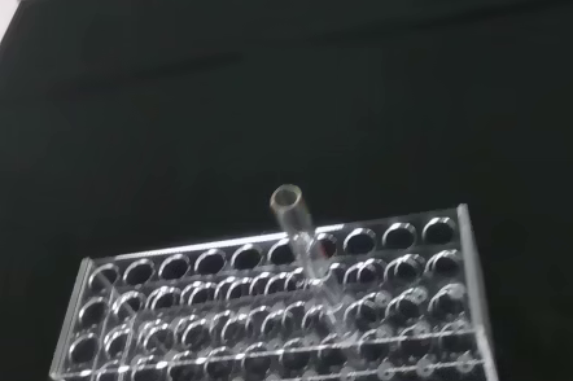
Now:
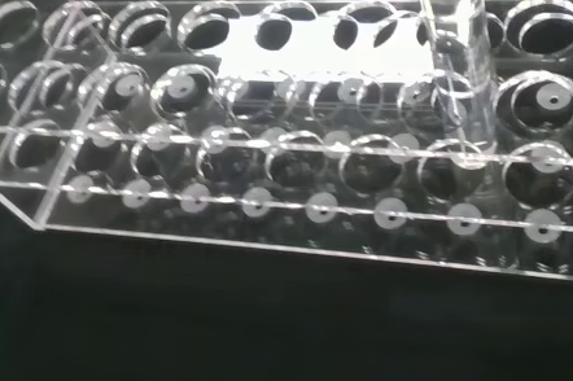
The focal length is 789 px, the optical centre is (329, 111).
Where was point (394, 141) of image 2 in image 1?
[305, 339]
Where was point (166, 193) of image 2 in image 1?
out of view
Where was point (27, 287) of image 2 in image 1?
out of view
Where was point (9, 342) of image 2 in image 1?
out of view
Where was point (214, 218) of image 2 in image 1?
out of view
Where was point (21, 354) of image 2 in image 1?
out of view
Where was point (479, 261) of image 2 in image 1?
out of view
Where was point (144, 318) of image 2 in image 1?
out of view
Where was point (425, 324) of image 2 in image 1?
out of view
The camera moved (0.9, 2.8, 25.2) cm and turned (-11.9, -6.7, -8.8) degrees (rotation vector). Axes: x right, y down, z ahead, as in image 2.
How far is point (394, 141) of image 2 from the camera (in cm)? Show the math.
In image 1: (305, 339)
Lens distortion: small
Corrected for the turn = (305, 339) rotated by (11.9, 6.7, 8.8) degrees = (375, 171)
Shift in y = 171 - 141 = 30 px
Pixels from centre = 171 - 111 = 60 px
Depth = (focal length * move down - pixels from centre * move ahead) / shift = (789 * 2.8 - 60 * 25.2) / 30 = (2209.2 - 1512) / 30 = 697.2 / 30 = 23.2 cm
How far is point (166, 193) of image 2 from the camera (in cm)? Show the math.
In image 1: out of view, so can't triangulate
Depth by eye ≈ 26.6 cm
